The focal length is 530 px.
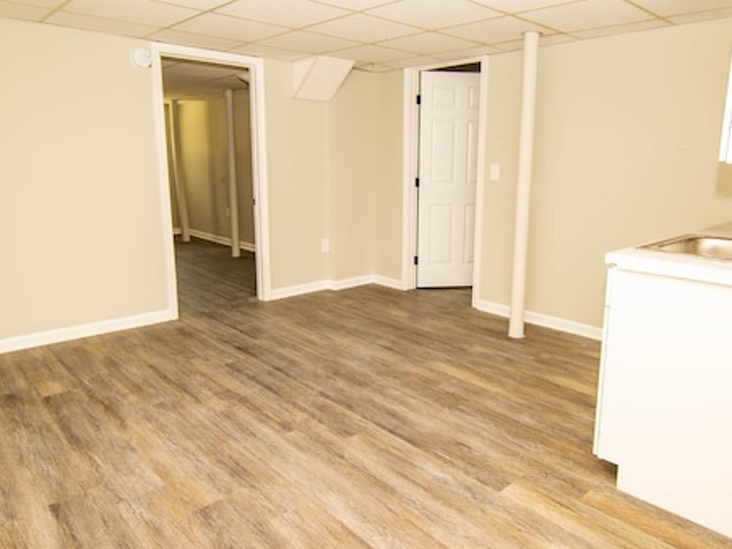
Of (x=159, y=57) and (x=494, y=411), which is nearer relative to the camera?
(x=494, y=411)

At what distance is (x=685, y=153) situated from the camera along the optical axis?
11.7 feet

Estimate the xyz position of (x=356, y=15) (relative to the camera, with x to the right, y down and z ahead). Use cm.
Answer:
(-6, -161, 339)

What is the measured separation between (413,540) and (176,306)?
10.8ft

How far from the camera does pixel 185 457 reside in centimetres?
245

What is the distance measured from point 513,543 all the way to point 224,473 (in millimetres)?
1234

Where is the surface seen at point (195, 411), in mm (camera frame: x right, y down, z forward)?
(-925, 750, 2898)

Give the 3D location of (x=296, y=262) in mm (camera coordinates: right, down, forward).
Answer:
(-701, -117, 5422)

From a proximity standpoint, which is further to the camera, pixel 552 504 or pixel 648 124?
pixel 648 124

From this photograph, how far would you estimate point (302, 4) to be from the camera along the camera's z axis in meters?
3.16

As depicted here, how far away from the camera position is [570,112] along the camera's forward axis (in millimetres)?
4141

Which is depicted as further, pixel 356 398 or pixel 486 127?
pixel 486 127

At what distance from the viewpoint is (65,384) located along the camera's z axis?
10.7ft

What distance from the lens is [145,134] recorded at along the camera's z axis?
425cm

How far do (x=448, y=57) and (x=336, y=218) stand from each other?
1.89m

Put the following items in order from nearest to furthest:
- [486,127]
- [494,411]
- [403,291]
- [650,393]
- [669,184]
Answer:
[650,393]
[494,411]
[669,184]
[486,127]
[403,291]

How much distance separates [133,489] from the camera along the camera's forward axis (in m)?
2.20

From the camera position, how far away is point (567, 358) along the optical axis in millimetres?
3706

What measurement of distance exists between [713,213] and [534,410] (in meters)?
1.86

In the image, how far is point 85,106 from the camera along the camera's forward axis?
394 cm

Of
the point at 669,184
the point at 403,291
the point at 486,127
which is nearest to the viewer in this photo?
the point at 669,184

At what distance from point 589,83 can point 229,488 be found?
12.1 feet

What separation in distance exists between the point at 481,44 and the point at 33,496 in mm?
4052
